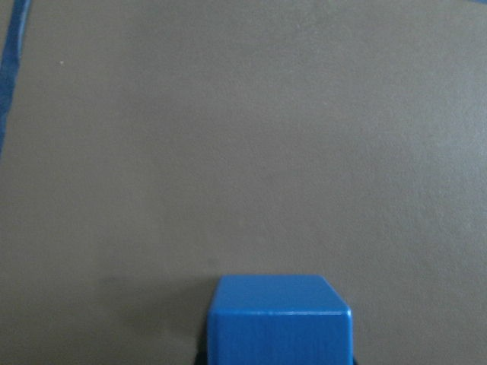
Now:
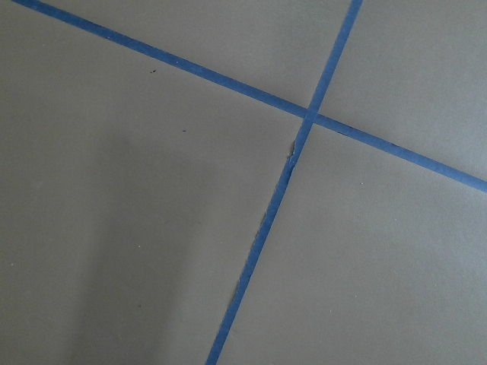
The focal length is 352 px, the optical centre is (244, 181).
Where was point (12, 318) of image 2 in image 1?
out of view
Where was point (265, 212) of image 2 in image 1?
out of view
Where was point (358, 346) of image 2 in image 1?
out of view
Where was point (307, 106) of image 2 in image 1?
out of view
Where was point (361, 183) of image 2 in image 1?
out of view
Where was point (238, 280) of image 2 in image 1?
out of view
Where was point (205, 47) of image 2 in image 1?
out of view
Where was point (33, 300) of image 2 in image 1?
out of view
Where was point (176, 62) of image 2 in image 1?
out of view
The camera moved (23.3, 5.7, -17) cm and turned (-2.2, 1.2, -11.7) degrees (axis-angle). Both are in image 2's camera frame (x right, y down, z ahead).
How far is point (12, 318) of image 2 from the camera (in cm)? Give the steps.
In image 1: out of view, so can't triangulate
Depth ≈ 34.6 cm
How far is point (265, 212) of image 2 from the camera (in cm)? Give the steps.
In image 1: out of view, so can't triangulate
Depth ≈ 35.2 cm
